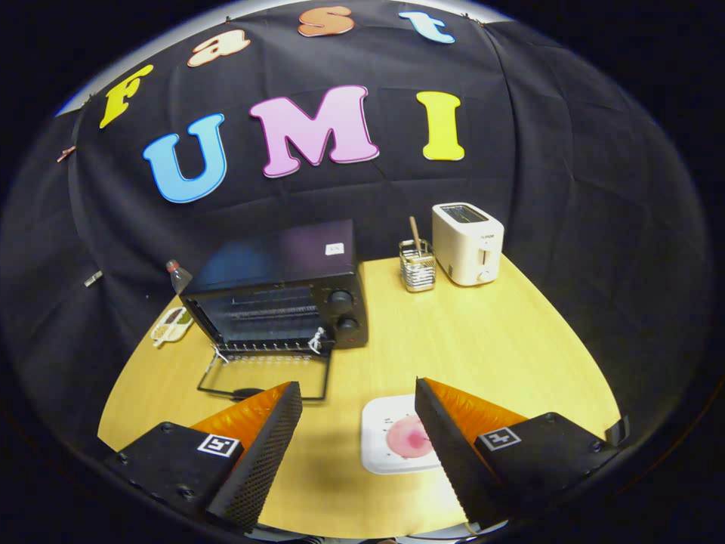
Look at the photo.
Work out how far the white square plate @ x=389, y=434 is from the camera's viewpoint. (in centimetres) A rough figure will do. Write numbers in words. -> twenty-seven centimetres
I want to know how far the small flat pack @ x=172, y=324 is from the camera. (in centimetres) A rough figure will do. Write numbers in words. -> fifty-eight centimetres
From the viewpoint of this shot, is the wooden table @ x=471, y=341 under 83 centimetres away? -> yes
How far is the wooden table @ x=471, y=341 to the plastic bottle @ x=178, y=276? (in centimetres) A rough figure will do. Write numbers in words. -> sixty-six centimetres
